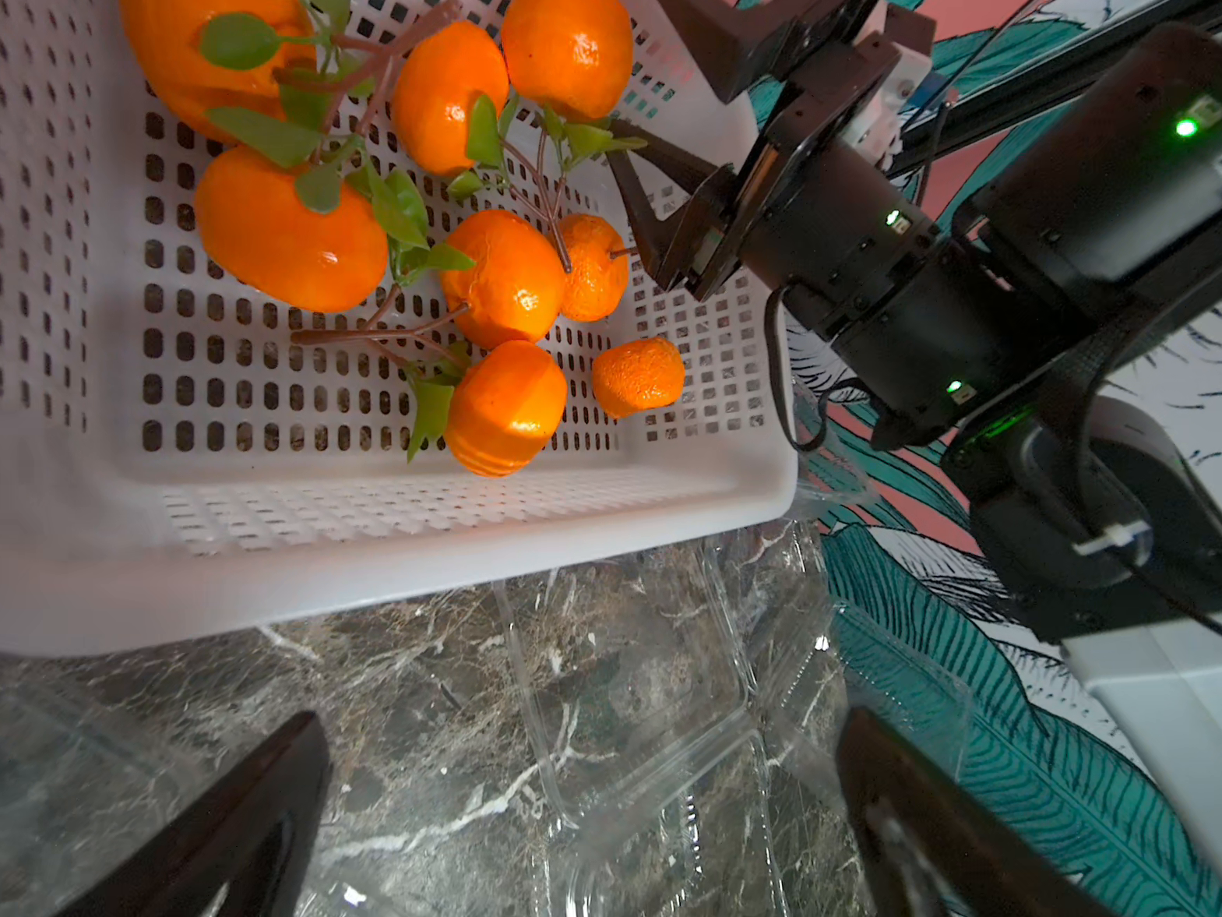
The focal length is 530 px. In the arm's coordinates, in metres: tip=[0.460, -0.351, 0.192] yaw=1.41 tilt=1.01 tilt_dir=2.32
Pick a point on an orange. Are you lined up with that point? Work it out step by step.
Orange: at (313, 260)
Where the gripper would land, going straight down: (288, 656)
Offset right in the picture ≈ -0.027 m (as if seen from straight overhead; perspective puts the point's pixel right of the landing spot)
Offset up in the picture ≈ 0.125 m
Picture right, in the arm's axes = (cos(yaw), sin(yaw)) = (cos(1.41), sin(1.41)) = (0.160, 0.987)
Picture up, in the arm's axes = (-sin(yaw), cos(yaw)) = (-0.987, 0.160)
Move = offset right * picture right + offset up * picture up = -0.027 * (0.160, 0.987) + 0.125 * (-0.987, 0.160) = (-0.128, -0.007) m
Goal = tip + move = (0.460, -0.351) + (-0.128, -0.007) = (0.332, -0.358) m
Length of the move = sqrt((-0.128)^2 + (-0.007)^2) = 0.128 m
Lined up (within 0.02 m)? 0.128 >= 0.02, so no
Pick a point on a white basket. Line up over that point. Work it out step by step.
White basket: at (27, 146)
Where the gripper would land, going straight down: (288, 656)
Offset right in the picture ≈ -0.096 m
Offset up in the picture ≈ 0.126 m
Picture right, in the arm's axes = (cos(yaw), sin(yaw)) = (cos(1.41), sin(1.41)) = (0.160, 0.987)
Picture up, in the arm's axes = (-sin(yaw), cos(yaw)) = (-0.987, 0.160)
Move = offset right * picture right + offset up * picture up = -0.096 * (0.160, 0.987) + 0.126 * (-0.987, 0.160) = (-0.140, -0.075) m
Goal = tip + move = (0.460, -0.351) + (-0.140, -0.075) = (0.320, -0.426) m
Length of the move = sqrt((-0.140)^2 + (-0.075)^2) = 0.159 m
Lined up before moving (within 0.02 m)? 0.159 >= 0.02, so no
